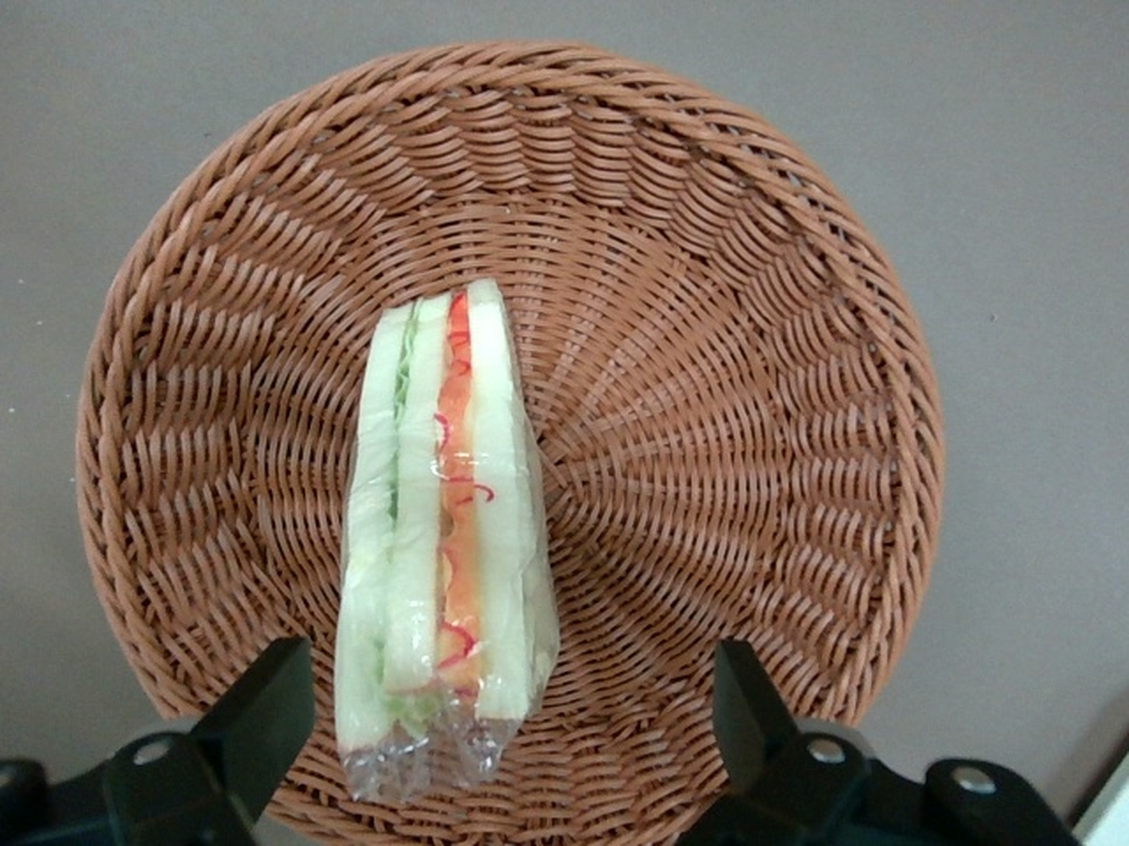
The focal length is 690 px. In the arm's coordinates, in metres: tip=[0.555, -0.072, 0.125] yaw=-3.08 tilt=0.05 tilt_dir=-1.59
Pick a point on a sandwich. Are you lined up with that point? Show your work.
Sandwich: pixel (440, 549)
Where the gripper would land: (521, 634)
Gap right in the picture ≈ -0.022 m
Gap up in the picture ≈ 0.018 m
Picture right, in the arm's axes = (cos(yaw), sin(yaw)) = (cos(-3.08), sin(-3.08)) = (-0.998, -0.062)
Picture up, in the arm's axes = (-sin(yaw), cos(yaw)) = (0.062, -0.998)
Move = gap right × picture right + gap up × picture up = -0.022 × (-0.998, -0.062) + 0.018 × (0.062, -0.998) = (0.023, -0.017) m
Goal = tip + move = (0.555, -0.072) + (0.023, -0.017) = (0.578, -0.089) m
Length of the move = √(0.023² + (-0.017)²) = 0.029 m
Lined up (within 0.02 m)? 0.029 ≥ 0.02, so no
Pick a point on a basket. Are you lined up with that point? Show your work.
Basket: pixel (740, 353)
Where the gripper would land: (521, 634)
Gap right in the picture ≈ 0.079 m
Gap up in the picture ≈ 0.070 m
Picture right, in the arm's axes = (cos(yaw), sin(yaw)) = (cos(-3.08), sin(-3.08)) = (-0.998, -0.062)
Picture up, in the arm's axes = (-sin(yaw), cos(yaw)) = (0.062, -0.998)
Move = gap right × picture right + gap up × picture up = 0.079 × (-0.998, -0.062) + 0.070 × (0.062, -0.998) = (-0.075, -0.075) m
Goal = tip + move = (0.555, -0.072) + (-0.075, -0.075) = (0.480, -0.147) m
Length of the move = √((-0.075)² + (-0.075)²) = 0.106 m
Lined up (within 0.02 m)? 0.106 ≥ 0.02, so no
